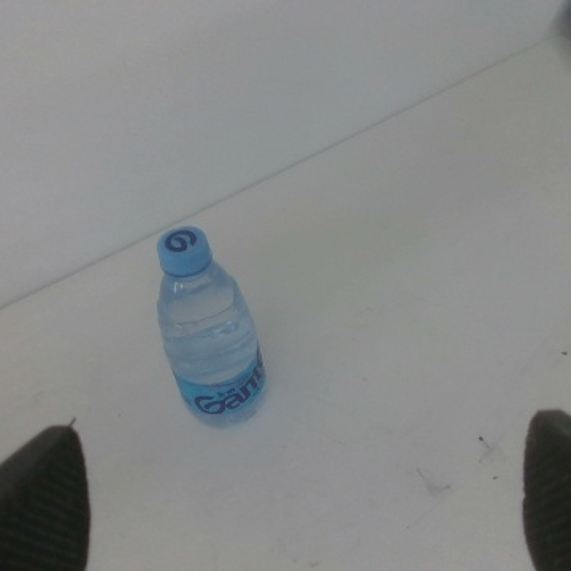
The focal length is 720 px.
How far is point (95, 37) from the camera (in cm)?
55.2
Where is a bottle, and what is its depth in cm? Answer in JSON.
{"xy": [208, 327], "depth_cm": 45.7}
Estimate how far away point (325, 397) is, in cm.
54.4
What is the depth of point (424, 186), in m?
0.693
